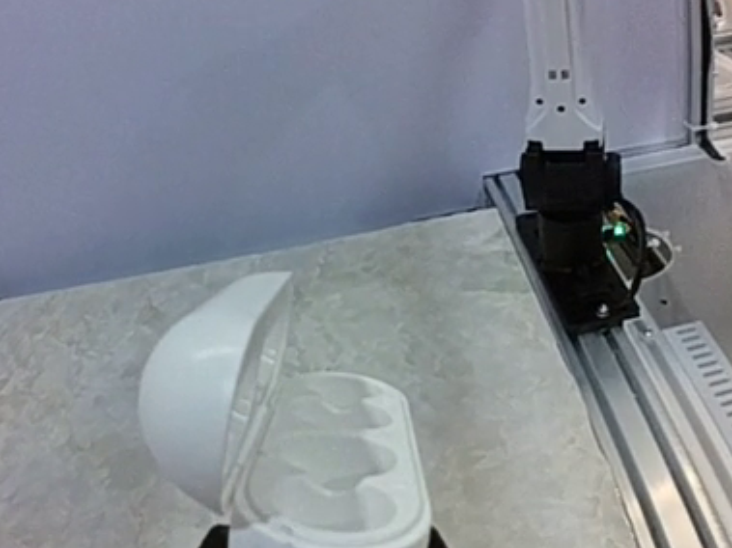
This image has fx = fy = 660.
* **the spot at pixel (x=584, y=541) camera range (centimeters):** 38.5
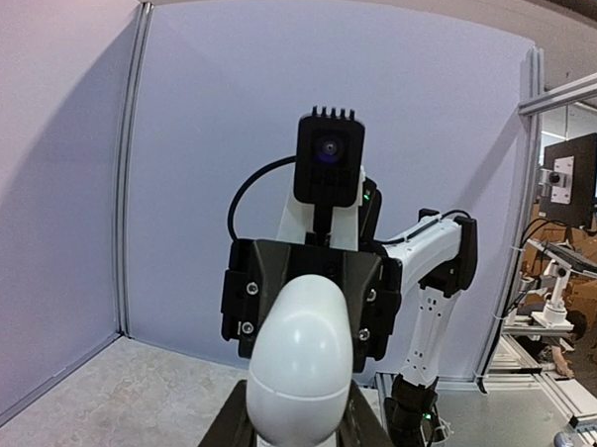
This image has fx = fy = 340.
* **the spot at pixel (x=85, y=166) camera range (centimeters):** 67.9
